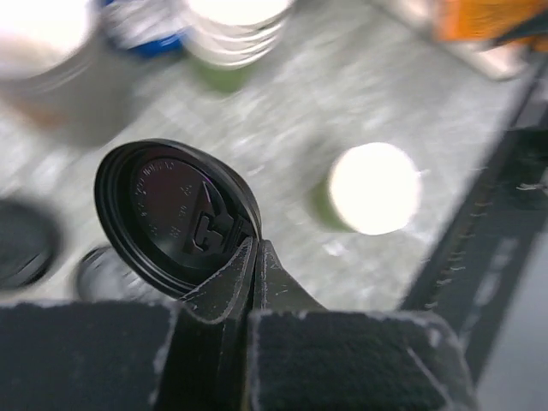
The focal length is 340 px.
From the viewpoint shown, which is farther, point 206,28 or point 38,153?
point 38,153

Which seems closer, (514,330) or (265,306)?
(265,306)

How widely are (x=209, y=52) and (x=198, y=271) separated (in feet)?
0.68

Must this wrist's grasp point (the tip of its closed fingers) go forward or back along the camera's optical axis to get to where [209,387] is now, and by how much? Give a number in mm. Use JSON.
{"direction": "back", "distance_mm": 93}

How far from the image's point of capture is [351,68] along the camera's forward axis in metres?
0.48

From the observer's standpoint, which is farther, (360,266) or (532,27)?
(360,266)

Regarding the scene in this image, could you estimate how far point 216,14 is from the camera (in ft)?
0.84

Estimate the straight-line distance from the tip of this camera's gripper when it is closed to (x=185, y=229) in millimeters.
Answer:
47

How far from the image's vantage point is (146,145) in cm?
14.6

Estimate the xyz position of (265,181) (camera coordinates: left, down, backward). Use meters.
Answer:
(0.009, -0.032, -0.415)

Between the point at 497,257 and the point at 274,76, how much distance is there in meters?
0.42

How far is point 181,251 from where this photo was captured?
180 mm

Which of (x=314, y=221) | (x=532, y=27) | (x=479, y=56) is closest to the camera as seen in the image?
(x=532, y=27)

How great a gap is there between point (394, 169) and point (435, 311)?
9.35 inches

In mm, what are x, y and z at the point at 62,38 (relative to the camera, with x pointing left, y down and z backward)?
(157, -127, -248)

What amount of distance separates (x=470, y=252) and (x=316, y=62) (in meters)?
0.35

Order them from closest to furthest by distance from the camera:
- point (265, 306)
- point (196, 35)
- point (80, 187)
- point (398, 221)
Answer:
1. point (265, 306)
2. point (196, 35)
3. point (398, 221)
4. point (80, 187)

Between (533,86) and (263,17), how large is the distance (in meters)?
0.57

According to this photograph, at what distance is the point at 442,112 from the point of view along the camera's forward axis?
516 mm

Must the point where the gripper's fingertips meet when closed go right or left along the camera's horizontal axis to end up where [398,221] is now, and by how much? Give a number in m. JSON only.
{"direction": "right", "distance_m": 0.130}

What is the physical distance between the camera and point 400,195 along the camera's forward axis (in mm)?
332

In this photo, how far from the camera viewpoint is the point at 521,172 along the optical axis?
53.6 centimetres

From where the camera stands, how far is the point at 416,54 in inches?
20.51

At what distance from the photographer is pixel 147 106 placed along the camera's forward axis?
1.276 ft

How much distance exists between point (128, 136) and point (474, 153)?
1.650ft

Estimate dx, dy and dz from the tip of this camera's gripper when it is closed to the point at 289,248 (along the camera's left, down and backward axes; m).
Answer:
(-0.027, 0.032, -0.261)

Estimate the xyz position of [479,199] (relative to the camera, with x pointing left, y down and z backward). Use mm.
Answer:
(-318, -12, -510)
